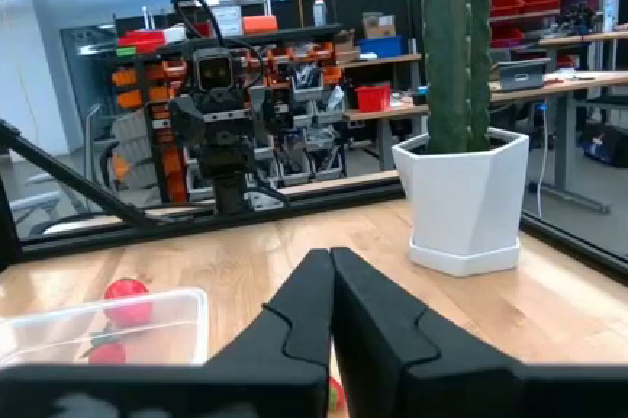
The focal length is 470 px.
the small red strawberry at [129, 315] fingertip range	32.6 cm
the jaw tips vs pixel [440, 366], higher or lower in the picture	higher
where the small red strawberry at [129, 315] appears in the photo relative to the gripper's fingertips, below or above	below
